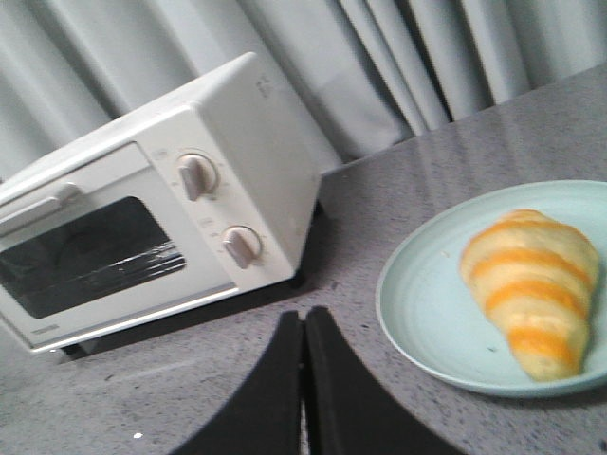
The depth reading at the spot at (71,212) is 44.1 cm.
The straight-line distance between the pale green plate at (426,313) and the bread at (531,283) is 9.0 cm.
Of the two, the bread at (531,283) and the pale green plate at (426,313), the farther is the pale green plate.
